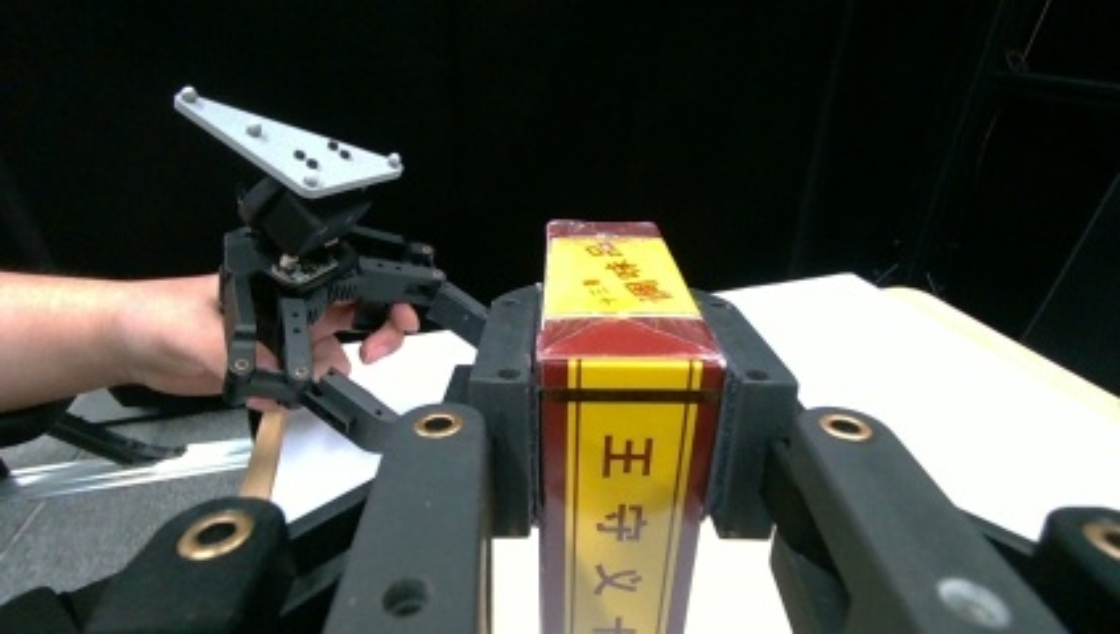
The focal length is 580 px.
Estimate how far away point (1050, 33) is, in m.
1.047
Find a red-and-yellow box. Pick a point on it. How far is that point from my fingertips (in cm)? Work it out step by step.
Where the fingertips would meet: pixel (604, 350), depth ≈ 11.2 cm
Red-and-yellow box: pixel (627, 352), depth ≈ 8.0 cm
Forward = object depth - fingertip depth = 8.0 - 11.2 = -3.2 cm
Right of the fingertips ≈ 0.1 cm
Down from the fingertips ≈ -0.2 cm
Straight-line distance = √(forward² + right² + down²) = √((-3.2)² + 0.1² + (-0.2)²) = 3.2 cm
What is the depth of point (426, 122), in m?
1.000
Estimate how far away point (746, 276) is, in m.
1.330
